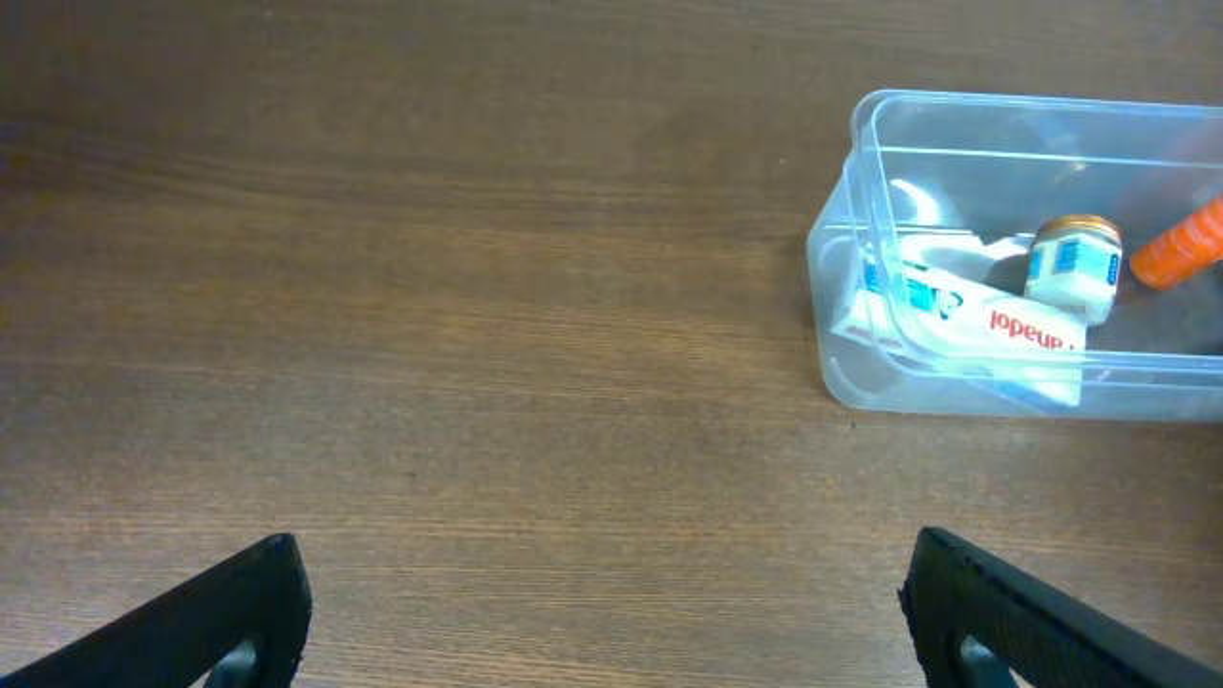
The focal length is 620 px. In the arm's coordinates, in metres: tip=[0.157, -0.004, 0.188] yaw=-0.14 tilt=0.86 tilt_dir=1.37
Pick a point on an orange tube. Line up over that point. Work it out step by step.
Orange tube: pixel (1181, 251)
Where the gripper would land: (578, 595)
Offset right in the image ≈ 0.325 m
Offset up in the image ≈ 0.177 m
Image right, in the arm's axes = (cos(yaw), sin(yaw)) = (cos(-0.14), sin(-0.14)) = (0.990, -0.140)
Image up, in the arm's axes = (-sin(yaw), cos(yaw)) = (0.140, 0.990)
Move = offset right × image right + offset up × image up = 0.325 × (0.990, -0.140) + 0.177 × (0.140, 0.990) = (0.347, 0.130) m
Goal = tip + move = (0.157, -0.004) + (0.347, 0.130) = (0.504, 0.126) m
Distance to move = √(0.347² + 0.130²) = 0.371 m
Lined up to begin with (within 0.02 m)? 0.371 ≥ 0.02, so no
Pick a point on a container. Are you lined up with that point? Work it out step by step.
Container: pixel (1076, 245)
Where the gripper would land: (578, 595)
Offset right in the image ≈ 0.259 m
Offset up in the image ≈ 0.174 m
Image right, in the arm's axes = (cos(yaw), sin(yaw)) = (cos(-0.14), sin(-0.14)) = (0.990, -0.140)
Image up, in the arm's axes = (-sin(yaw), cos(yaw)) = (0.140, 0.990)
Move = offset right × image right + offset up × image up = 0.259 × (0.990, -0.140) + 0.174 × (0.140, 0.990) = (0.281, 0.136) m
Goal = tip + move = (0.157, -0.004) + (0.281, 0.136) = (0.438, 0.132) m
Distance to move = √(0.281² + 0.136²) = 0.312 m
Lined up (within 0.02 m)? 0.312 ≥ 0.02, so no
